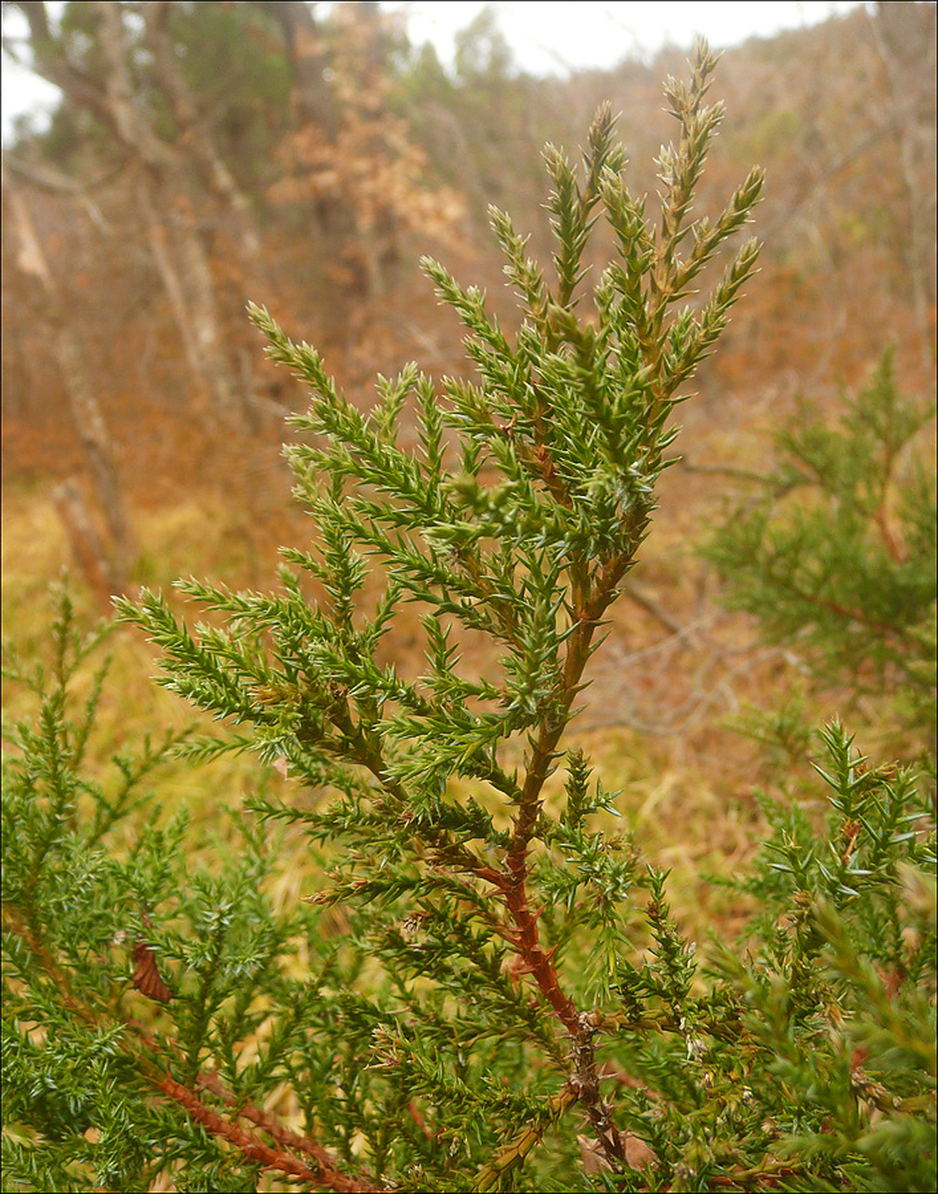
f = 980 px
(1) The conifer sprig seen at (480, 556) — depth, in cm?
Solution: 18.6
